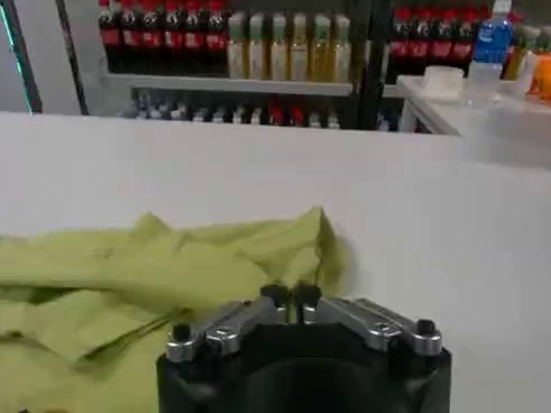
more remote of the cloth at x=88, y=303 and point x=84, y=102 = point x=84, y=102
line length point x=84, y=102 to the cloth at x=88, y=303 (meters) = 1.23
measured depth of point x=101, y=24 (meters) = 1.26
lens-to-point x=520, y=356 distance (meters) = 0.23
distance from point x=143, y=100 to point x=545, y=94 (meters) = 1.44
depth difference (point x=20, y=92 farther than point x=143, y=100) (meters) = 0.34
